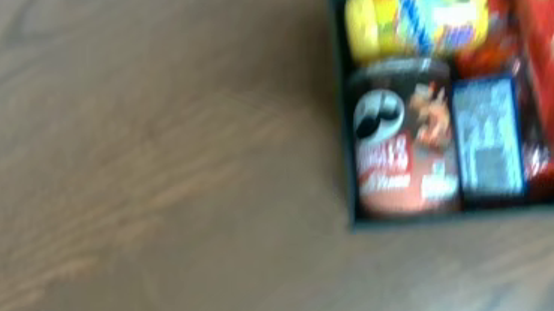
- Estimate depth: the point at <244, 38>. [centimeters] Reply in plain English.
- Seen from the camera, the point at <244, 38> lies at a depth of 42.5 cm.
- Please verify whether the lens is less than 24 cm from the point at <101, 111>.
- No.
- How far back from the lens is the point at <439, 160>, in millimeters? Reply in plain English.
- The depth of the point at <439, 160> is 291 mm.
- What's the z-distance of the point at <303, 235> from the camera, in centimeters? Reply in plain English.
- The estimated depth of the point at <303, 235> from the camera is 38.1 cm.
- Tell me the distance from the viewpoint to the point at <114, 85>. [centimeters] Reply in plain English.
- Seen from the camera, the point at <114, 85> lies at a depth of 45.6 cm.
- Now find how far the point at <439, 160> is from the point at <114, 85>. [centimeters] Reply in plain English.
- In the real scene, the point at <114, 85> and the point at <439, 160> are separated by 30.6 cm, point to point.
